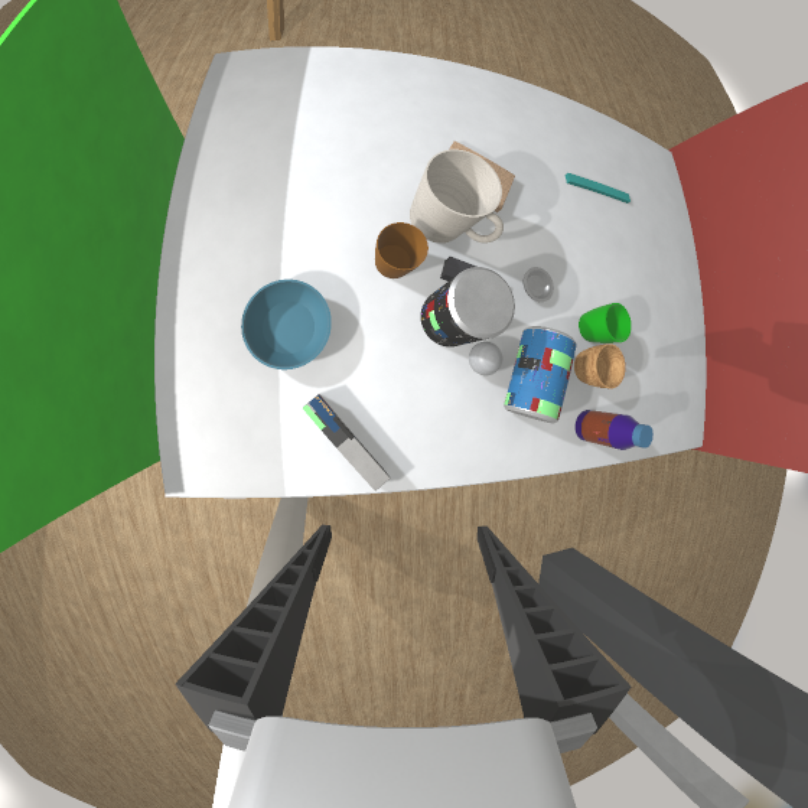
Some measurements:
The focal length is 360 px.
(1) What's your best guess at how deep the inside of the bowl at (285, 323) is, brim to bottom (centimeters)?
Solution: approximately 2.9 cm
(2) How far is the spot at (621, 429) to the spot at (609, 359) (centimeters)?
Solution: approximately 12.2 cm
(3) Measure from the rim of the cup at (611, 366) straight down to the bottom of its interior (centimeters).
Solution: approximately 5.0 cm
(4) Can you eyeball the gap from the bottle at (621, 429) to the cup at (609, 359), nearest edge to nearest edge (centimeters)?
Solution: approximately 3.5 cm
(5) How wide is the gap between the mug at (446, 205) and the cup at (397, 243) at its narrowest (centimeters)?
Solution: approximately 2.0 cm
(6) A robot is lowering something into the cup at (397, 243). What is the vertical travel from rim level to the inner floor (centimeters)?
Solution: approximately 5.6 cm
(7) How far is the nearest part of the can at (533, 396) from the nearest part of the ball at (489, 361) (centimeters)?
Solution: approximately 1.9 cm
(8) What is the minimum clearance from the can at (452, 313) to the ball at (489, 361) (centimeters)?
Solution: approximately 0.8 cm
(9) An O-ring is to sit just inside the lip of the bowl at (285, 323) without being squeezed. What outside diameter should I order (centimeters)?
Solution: approximately 9.6 cm
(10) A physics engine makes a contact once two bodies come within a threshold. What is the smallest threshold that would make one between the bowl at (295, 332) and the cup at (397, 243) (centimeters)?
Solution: approximately 7.4 cm
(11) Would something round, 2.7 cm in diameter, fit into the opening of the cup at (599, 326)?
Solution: yep
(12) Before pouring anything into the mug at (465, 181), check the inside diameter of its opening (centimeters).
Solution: approximately 8.6 cm
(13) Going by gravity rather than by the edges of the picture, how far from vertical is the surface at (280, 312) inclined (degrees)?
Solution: approximately 89 degrees
